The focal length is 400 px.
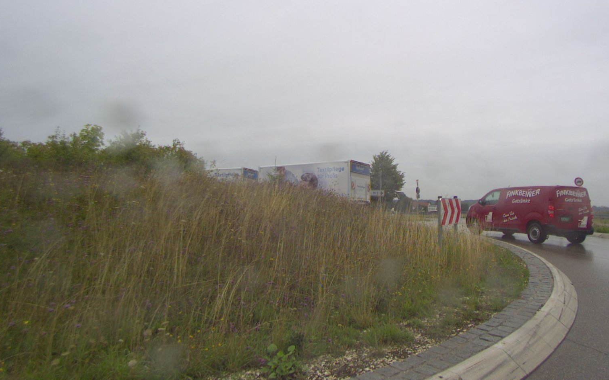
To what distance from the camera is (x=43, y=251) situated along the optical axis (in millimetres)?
4548

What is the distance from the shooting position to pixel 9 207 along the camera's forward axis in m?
5.77

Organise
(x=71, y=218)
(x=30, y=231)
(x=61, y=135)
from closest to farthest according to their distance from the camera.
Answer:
(x=30, y=231) < (x=71, y=218) < (x=61, y=135)

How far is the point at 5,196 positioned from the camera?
6075 mm

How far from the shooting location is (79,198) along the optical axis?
6385 mm

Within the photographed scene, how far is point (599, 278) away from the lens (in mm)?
6965

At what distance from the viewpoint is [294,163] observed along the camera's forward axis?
2567 centimetres

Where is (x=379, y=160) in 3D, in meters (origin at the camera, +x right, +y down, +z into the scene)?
(7.53, -2.88, 39.43)

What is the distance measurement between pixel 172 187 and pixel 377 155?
114ft

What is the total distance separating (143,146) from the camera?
12173mm

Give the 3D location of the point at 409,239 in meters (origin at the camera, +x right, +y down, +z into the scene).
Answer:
(2.07, 0.93, 7.78)

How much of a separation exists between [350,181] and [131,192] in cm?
1702

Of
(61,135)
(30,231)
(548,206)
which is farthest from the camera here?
(548,206)

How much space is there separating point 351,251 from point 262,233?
1524 mm

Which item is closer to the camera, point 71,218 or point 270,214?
point 71,218

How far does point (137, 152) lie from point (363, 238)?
7.86 m

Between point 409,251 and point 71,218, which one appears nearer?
point 71,218

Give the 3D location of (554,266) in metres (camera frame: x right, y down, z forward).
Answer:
(4.65, 1.37, 7.26)

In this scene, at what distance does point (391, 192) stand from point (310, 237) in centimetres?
3345

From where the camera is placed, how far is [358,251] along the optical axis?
601 centimetres

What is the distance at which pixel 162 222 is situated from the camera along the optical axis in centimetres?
594

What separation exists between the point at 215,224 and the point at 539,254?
25.8 ft

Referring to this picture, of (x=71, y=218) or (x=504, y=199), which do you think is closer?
(x=71, y=218)
